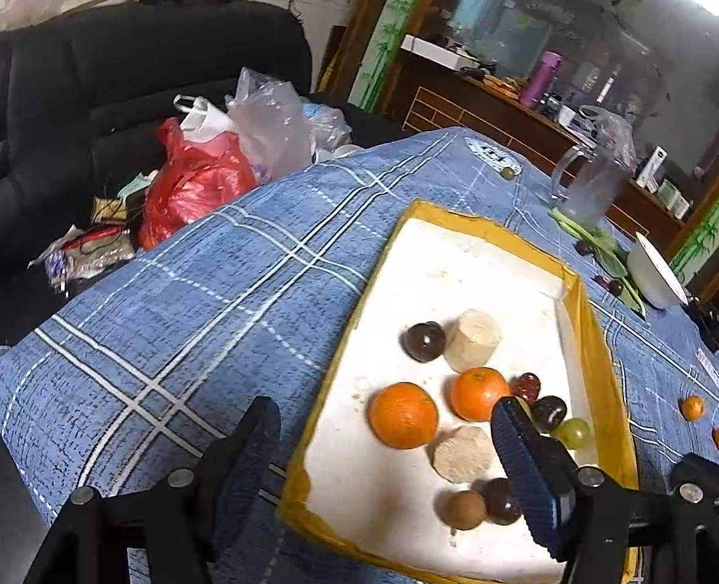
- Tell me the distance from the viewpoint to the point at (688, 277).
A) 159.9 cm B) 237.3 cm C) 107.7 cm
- C) 107.7 cm
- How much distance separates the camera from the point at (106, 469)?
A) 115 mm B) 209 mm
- A) 115 mm
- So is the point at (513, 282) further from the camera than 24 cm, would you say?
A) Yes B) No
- A) Yes
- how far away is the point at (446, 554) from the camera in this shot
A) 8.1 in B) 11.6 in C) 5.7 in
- C) 5.7 in
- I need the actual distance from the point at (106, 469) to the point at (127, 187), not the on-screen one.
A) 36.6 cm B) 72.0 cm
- B) 72.0 cm
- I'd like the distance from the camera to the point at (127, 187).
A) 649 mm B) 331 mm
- A) 649 mm
